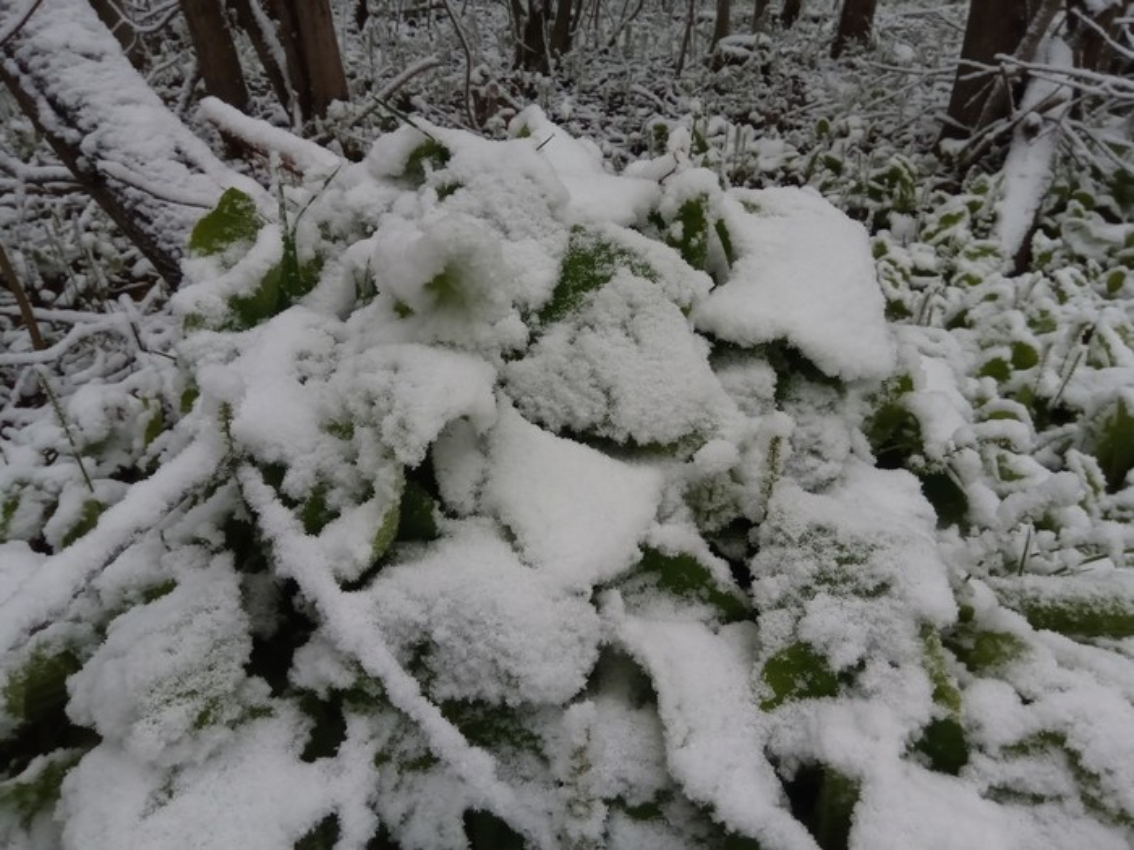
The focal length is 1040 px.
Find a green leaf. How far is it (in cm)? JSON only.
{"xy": [690, 582], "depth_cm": 98.9}
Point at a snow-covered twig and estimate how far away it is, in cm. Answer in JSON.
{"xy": [268, 138], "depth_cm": 143.3}
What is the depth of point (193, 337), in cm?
108.1
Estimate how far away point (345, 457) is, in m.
0.967
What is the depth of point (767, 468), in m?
1.026
